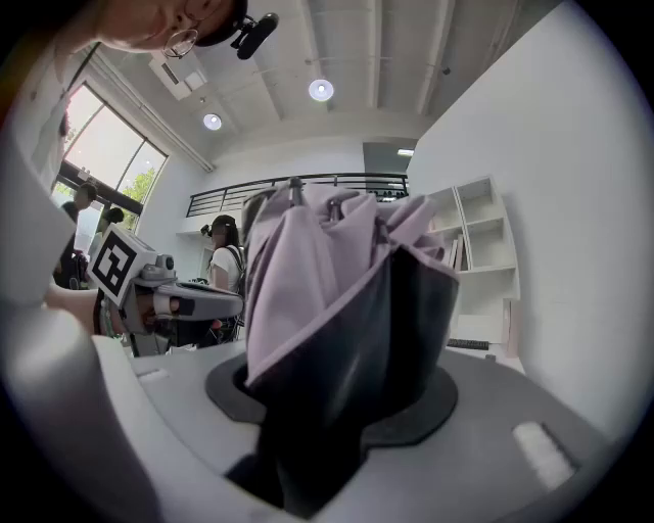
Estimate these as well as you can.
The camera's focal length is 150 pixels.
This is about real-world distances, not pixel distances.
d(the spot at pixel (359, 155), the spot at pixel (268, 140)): 2.7 m
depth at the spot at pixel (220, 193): 3.6 m
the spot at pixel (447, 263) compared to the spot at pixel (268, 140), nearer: The spot at pixel (447, 263)
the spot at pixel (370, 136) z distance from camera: 3.4 m
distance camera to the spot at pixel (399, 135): 3.3 m
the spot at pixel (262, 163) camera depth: 3.6 m
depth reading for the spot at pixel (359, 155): 3.4 m
